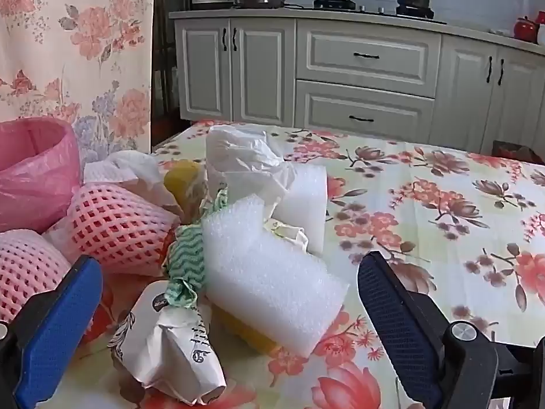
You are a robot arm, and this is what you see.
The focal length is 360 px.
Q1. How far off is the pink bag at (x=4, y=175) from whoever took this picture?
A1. 31.2 cm

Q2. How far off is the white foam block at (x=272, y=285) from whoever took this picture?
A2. 20.2 cm

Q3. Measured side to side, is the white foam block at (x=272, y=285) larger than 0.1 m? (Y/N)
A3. N

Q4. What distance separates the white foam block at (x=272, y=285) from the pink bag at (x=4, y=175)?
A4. 28.3 cm

